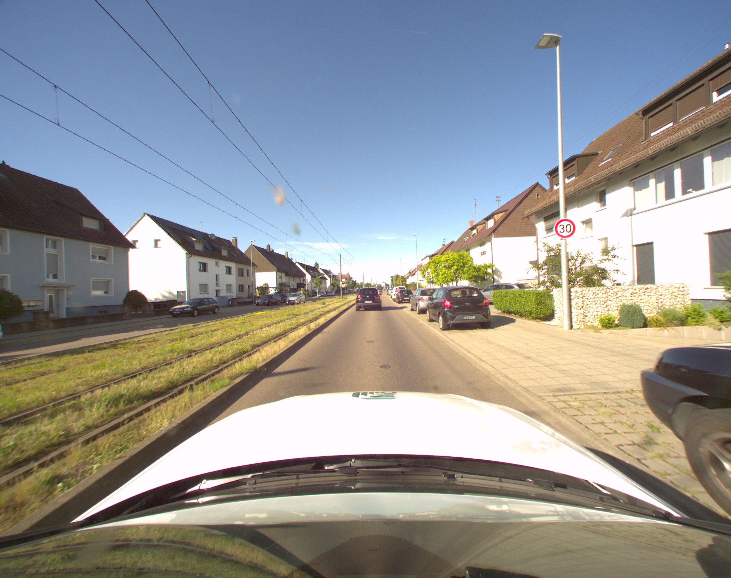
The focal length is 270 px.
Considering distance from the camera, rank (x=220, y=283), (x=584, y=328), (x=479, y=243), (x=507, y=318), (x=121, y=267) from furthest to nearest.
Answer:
1. (x=220, y=283)
2. (x=479, y=243)
3. (x=121, y=267)
4. (x=507, y=318)
5. (x=584, y=328)

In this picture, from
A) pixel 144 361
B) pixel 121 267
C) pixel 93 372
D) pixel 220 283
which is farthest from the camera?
pixel 220 283

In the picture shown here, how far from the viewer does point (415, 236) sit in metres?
37.7

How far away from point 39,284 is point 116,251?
628cm

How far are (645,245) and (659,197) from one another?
201cm

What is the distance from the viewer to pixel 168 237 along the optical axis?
1302 inches

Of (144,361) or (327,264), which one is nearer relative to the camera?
(144,361)

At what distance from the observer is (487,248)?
28770 mm

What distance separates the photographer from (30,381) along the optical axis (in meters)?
4.78

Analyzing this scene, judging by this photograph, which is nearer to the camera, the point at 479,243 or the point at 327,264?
the point at 479,243

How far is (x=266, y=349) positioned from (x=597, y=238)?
17133 mm

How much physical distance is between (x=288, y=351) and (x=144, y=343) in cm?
507

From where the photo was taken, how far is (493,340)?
7.29 metres

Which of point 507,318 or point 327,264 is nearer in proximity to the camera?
point 507,318

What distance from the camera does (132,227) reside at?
33.2 m

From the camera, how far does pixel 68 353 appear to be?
7.41m

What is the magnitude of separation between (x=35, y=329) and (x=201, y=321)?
7.42 metres

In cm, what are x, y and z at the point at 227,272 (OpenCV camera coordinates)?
(-2275, -231, 4355)

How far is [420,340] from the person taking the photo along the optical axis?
7929 mm

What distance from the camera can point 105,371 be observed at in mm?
5202

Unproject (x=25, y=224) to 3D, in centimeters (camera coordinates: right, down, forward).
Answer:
(-2284, -412, 1809)

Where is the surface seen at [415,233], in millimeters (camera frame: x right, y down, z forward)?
(6194, -7258, 37639)

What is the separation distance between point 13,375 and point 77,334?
31.8 ft
